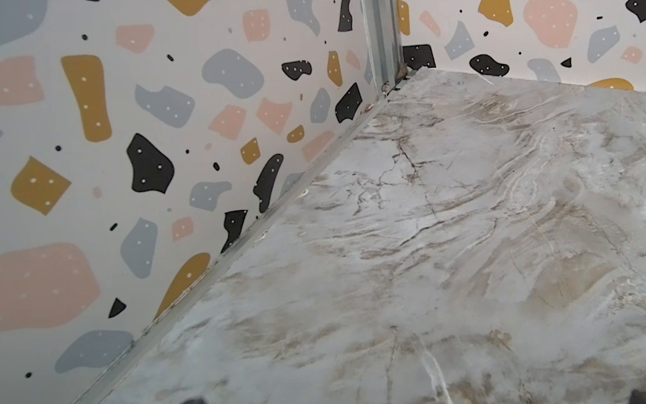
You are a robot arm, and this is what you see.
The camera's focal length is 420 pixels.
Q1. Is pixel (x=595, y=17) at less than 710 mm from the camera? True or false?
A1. true

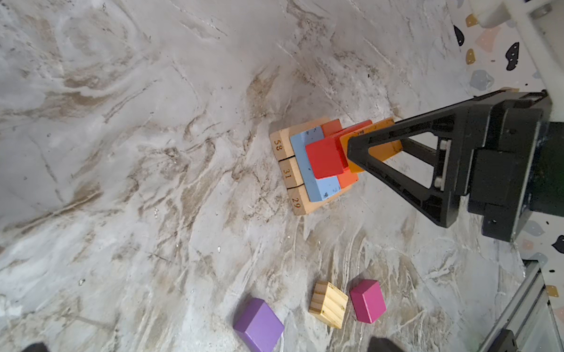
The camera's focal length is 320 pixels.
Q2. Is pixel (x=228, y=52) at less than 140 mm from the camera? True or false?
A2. false

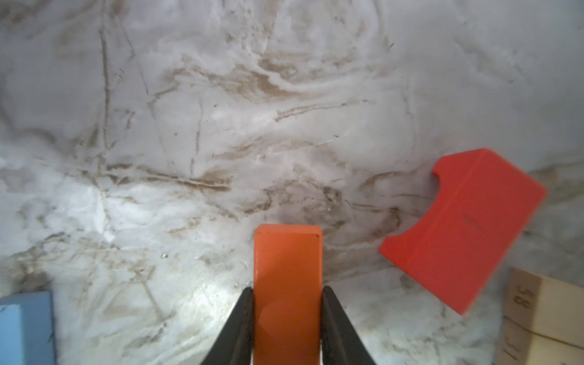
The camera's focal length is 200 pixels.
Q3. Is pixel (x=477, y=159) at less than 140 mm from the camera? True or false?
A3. true

